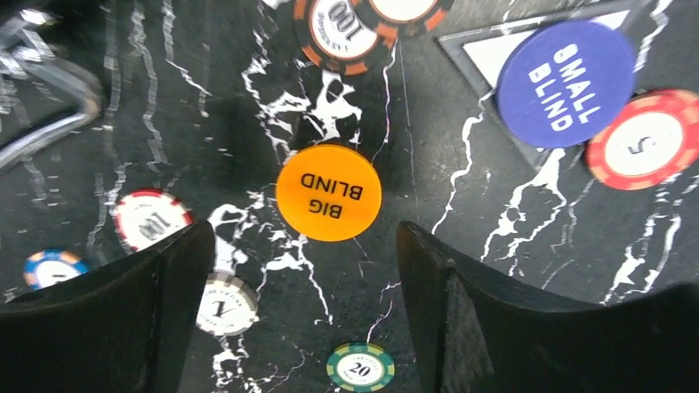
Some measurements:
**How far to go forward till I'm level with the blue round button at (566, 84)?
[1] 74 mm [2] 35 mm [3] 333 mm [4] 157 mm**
2

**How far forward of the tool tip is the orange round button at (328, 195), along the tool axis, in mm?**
24 mm.

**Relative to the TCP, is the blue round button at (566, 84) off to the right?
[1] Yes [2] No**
1

